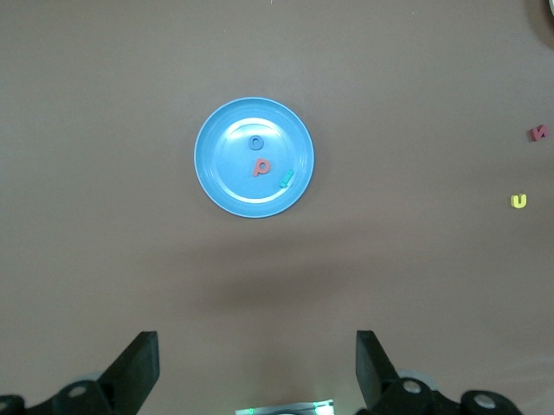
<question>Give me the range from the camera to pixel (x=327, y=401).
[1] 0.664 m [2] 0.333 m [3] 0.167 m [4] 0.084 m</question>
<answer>[1]</answer>
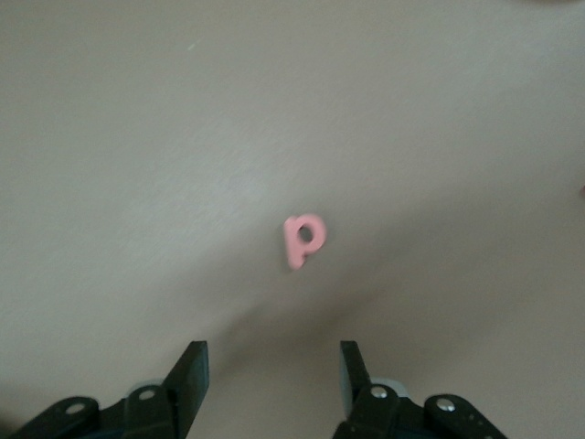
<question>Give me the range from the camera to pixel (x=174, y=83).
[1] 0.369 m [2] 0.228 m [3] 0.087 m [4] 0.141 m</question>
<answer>[2]</answer>
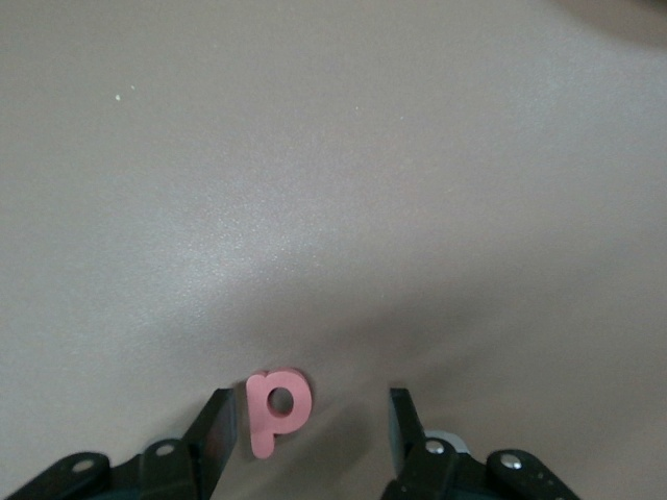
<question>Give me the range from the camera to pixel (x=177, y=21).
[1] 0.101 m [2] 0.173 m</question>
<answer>[2]</answer>
